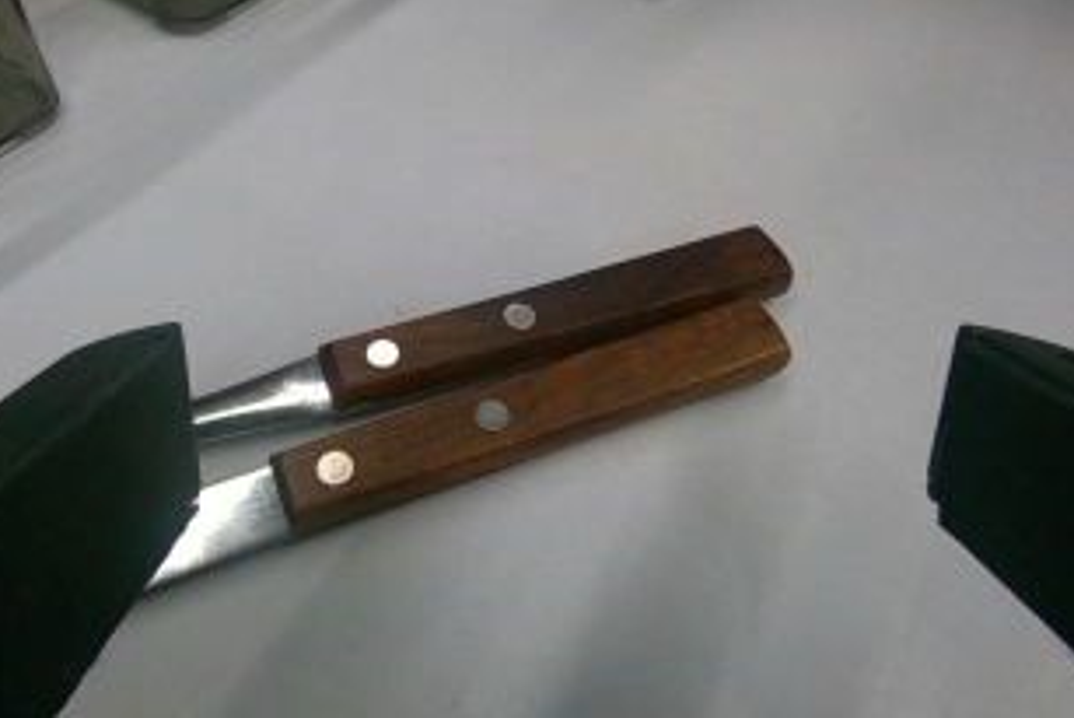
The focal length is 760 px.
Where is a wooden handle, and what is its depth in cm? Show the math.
Pixel: (512, 418)
Edges: (280, 496), (778, 330)
Apparent span = sqrt((778 - 280)^2 + (496 - 330)^2) = 525 px
Real span ≈ 9.8 cm
Depth = focal length * real span / apparent span = 760 * 9.8 / 525 = 14.2 cm
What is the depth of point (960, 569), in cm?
13.6
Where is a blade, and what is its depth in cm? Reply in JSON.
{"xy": [239, 523], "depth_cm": 12.2}
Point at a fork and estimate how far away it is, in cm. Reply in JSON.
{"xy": [414, 359], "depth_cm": 13.8}
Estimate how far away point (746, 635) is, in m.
0.125
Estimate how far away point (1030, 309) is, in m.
0.176
